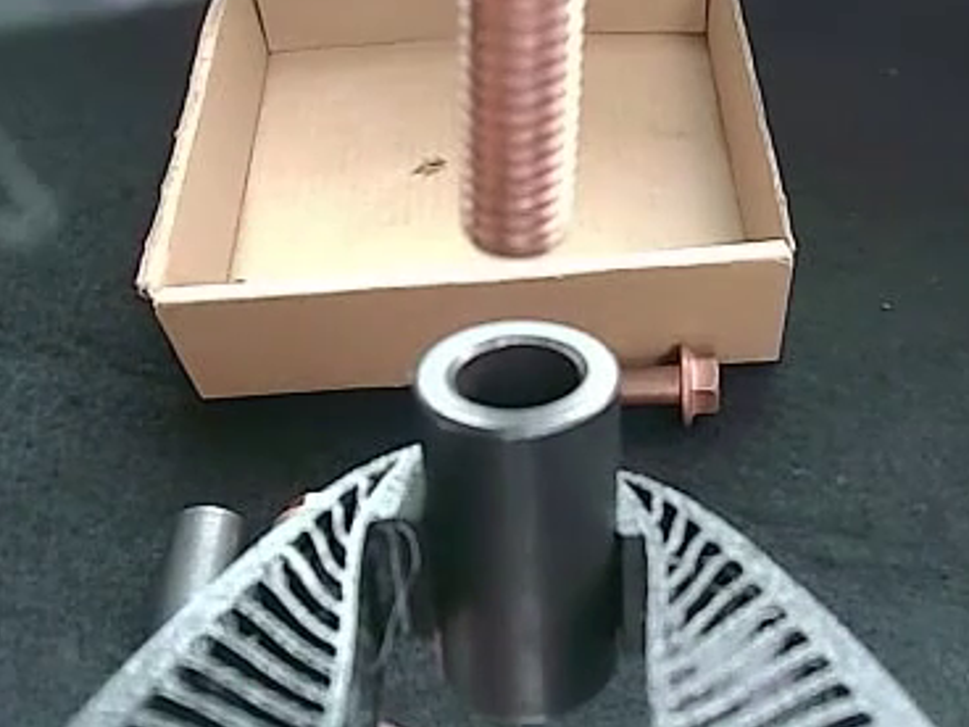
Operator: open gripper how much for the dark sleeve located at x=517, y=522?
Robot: approx. 1.9 centimeters
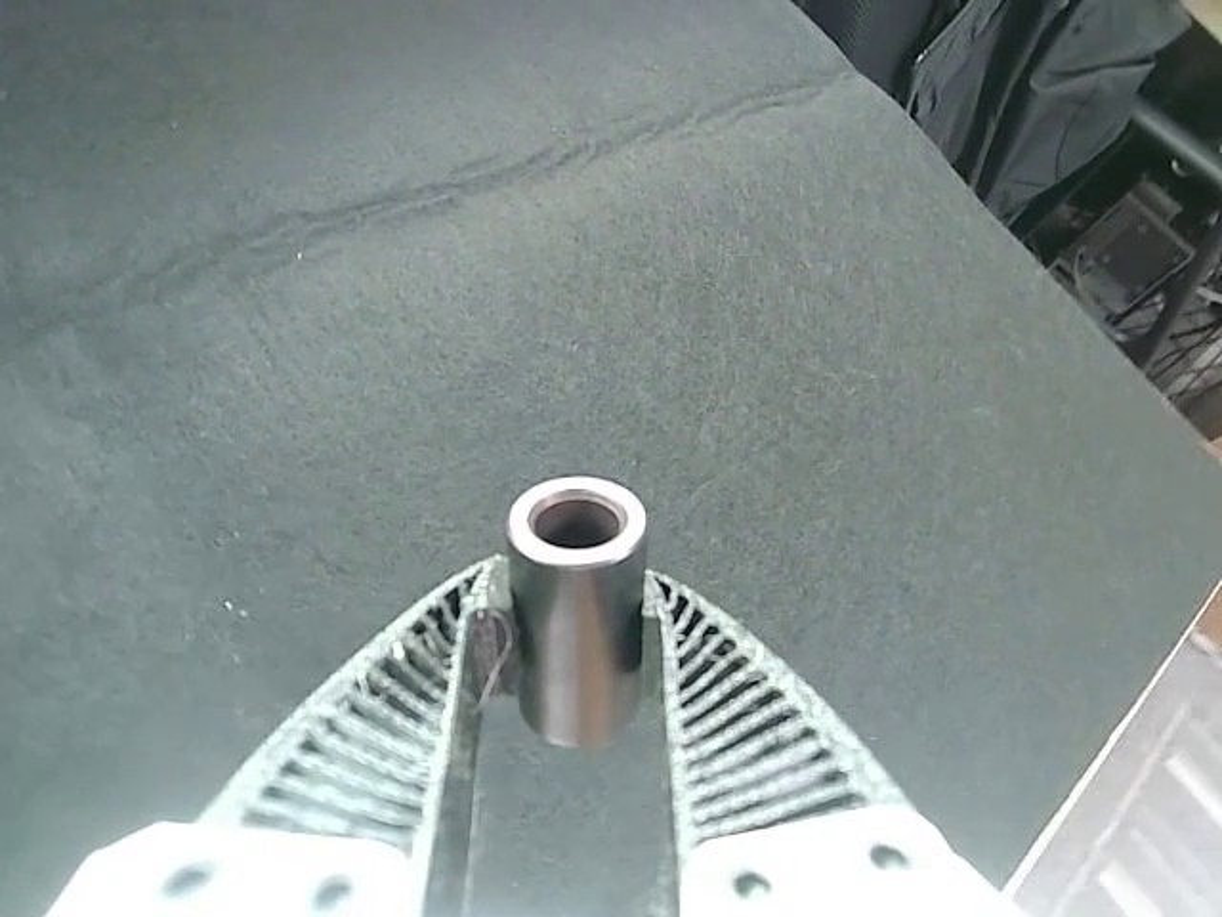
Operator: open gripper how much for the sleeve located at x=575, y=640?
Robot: approx. 1.8 centimeters
